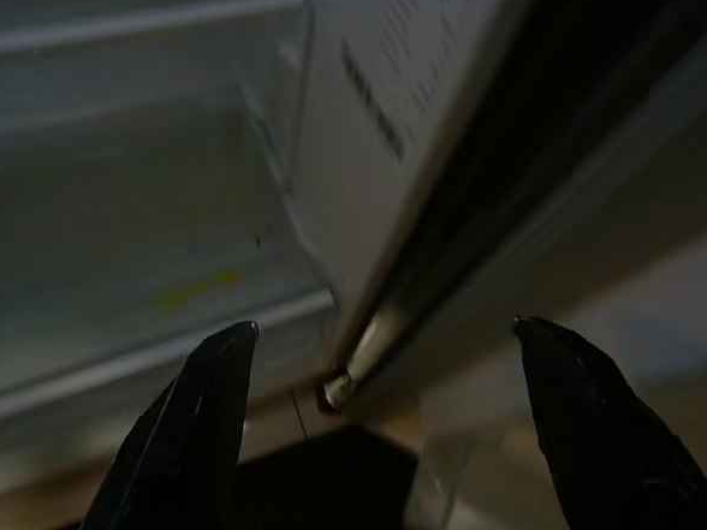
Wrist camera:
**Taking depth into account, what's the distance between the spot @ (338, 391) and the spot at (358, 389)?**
About 16.3 cm

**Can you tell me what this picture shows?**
It's a dim, blurry view between two dark gripper fingers of what looks like an open fridge, with a clear shelf bearing a yellow smear, a pale inner wall with a printed label, and a tiled floor below.

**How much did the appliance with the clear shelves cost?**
I can't tell its price from a photo.

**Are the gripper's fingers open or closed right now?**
They are open.

